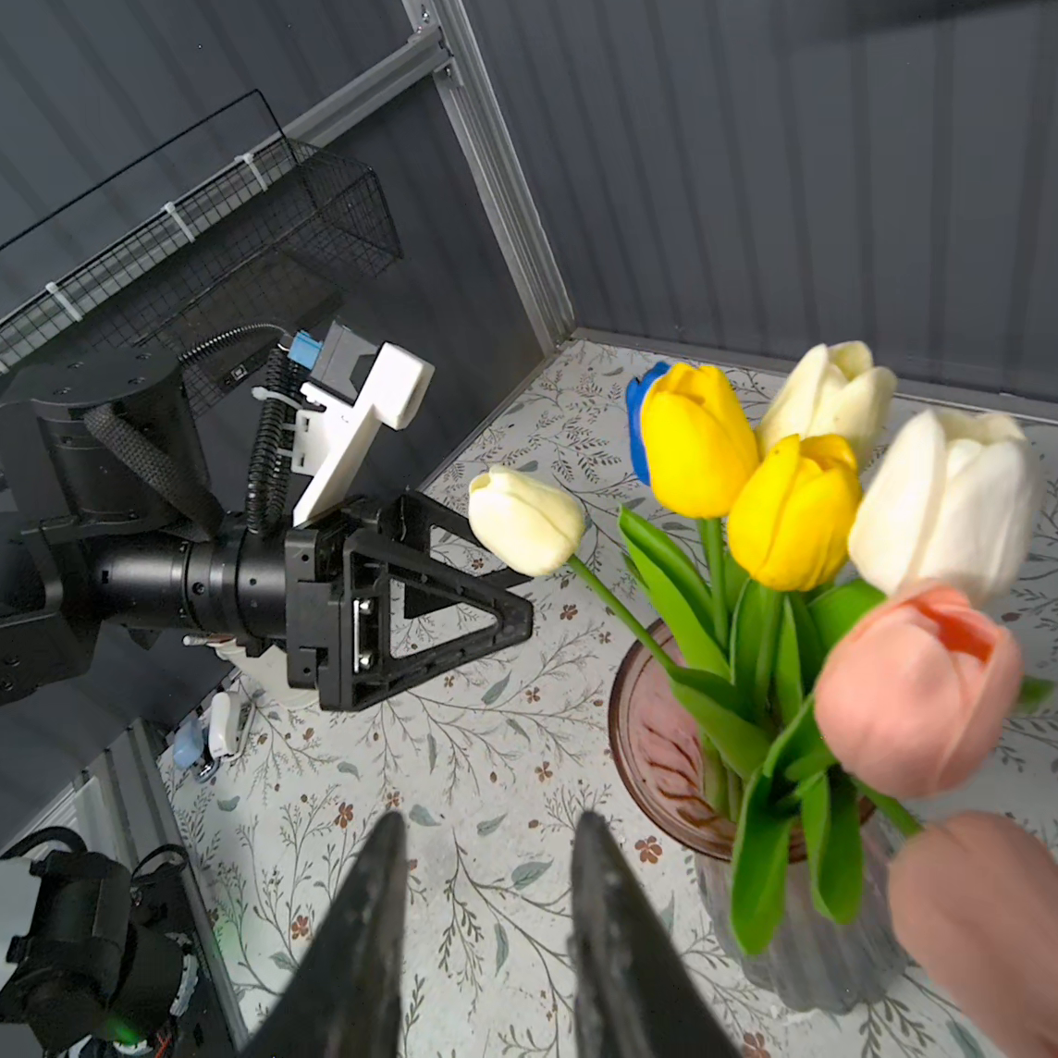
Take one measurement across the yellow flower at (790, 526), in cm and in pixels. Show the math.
Real size ~ 4.1 cm
Opposite edges: (776, 589), (811, 438)
Size in pixels = sqrt((811 - 776)**2 + (589 - 438)**2) = 155 px
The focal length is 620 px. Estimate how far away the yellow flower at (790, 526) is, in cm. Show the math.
Depth = focal length * real size / size in pixels = 620 * 4.1 / 155 = 16.4 cm
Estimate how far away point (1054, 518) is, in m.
0.431
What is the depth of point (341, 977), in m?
0.064
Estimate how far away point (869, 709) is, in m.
0.127
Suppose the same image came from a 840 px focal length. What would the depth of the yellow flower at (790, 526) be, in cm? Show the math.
Depth = focal length * real size / size in pixels = 840 * 4.1 / 155 = 22.2 cm
